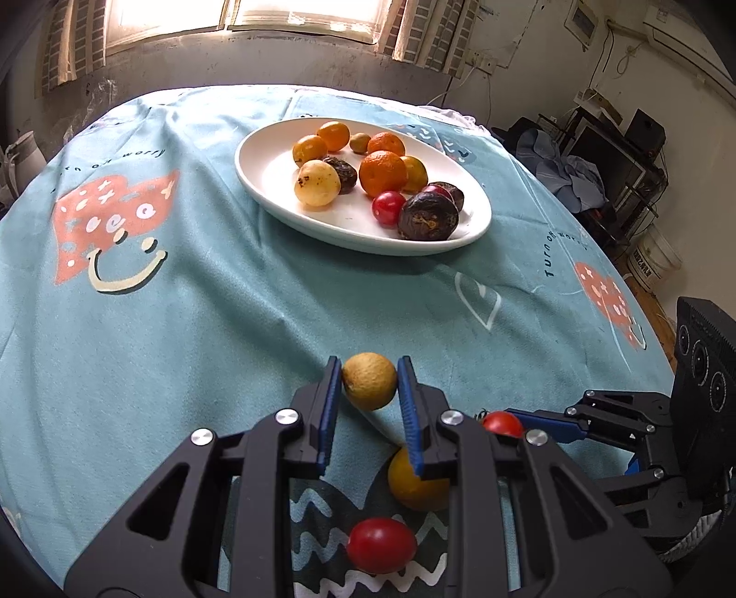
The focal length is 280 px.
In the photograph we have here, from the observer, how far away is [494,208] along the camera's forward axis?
0.32 meters

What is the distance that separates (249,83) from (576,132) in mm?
1625

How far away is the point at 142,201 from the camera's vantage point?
0.18 metres

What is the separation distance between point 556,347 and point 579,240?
250 mm

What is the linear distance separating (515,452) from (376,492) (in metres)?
0.08

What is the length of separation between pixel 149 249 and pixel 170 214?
36mm

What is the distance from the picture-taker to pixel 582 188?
82.8cm

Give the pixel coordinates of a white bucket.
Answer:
(654, 258)

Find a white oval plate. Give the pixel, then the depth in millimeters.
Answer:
[272,158], 252 millimeters

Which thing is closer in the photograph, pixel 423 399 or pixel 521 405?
pixel 423 399

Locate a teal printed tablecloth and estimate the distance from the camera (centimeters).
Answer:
(207, 299), 15.0 centimeters

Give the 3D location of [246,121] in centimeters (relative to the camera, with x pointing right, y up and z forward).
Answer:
(-15.9, 22.4, 29.6)

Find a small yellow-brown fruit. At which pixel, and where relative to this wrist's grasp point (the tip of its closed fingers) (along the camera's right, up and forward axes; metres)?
(370, 381), offset (0.001, -0.003, -0.015)

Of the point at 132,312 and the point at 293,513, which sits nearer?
the point at 293,513

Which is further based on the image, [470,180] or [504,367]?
[470,180]

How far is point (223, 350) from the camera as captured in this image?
0.455 feet

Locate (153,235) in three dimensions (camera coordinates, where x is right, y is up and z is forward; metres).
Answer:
(-0.160, 0.042, 0.163)

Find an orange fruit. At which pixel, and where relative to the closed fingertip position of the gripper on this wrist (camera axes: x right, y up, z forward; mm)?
(417, 487), offset (21, -48, -33)

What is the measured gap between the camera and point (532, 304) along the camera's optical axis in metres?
0.23

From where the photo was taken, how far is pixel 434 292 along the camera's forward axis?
209 mm

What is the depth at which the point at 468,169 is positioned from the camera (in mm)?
363

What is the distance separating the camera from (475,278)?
0.743 ft
